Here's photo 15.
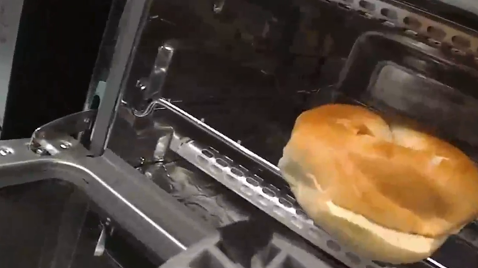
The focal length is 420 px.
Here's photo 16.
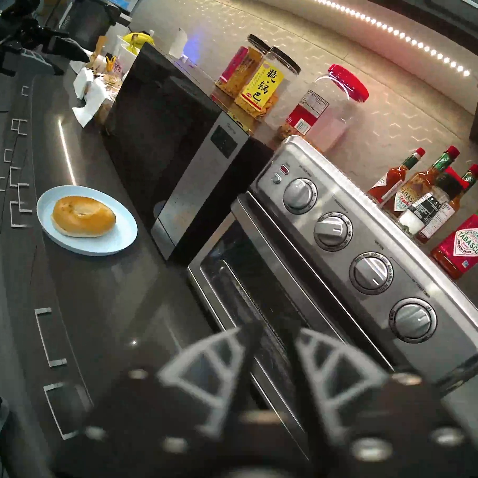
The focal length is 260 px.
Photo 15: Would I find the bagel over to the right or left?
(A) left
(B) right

B

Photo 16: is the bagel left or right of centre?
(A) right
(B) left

B

